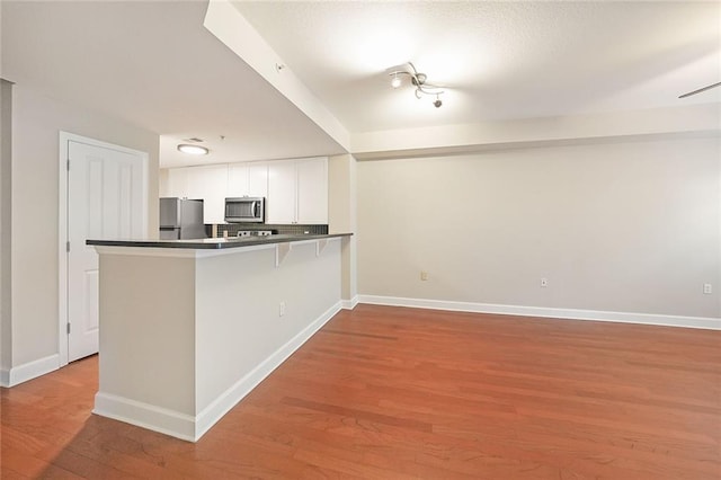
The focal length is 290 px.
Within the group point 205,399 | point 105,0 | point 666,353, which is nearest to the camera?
point 105,0

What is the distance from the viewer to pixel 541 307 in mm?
3998

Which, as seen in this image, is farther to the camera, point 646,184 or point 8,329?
point 646,184

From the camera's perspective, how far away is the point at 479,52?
2.25 m

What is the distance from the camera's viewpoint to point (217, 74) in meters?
2.03

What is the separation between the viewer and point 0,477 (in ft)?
4.56

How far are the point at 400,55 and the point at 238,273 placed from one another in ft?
6.71

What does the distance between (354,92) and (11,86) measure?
8.70 ft

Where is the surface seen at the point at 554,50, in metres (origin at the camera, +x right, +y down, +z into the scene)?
(1.48, -1.45, 2.22)

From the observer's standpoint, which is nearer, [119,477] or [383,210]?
[119,477]

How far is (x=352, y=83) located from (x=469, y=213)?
247 centimetres

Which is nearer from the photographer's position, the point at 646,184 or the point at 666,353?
the point at 666,353

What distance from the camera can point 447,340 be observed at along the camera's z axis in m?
3.14

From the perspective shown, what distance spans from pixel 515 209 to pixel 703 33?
2.25 metres

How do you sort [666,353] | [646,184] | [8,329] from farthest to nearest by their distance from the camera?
1. [646,184]
2. [666,353]
3. [8,329]

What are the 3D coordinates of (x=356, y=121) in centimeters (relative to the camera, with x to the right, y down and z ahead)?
(-5, -151, 371)

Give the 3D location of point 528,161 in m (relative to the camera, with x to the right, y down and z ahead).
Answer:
(2.29, -1.07, 3.97)

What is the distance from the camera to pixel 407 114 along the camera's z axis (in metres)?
3.50

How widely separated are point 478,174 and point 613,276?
85.0 inches

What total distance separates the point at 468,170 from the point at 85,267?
4.52 metres

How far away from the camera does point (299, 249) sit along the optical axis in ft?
9.80

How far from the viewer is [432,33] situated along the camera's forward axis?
2025 mm

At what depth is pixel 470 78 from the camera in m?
2.66
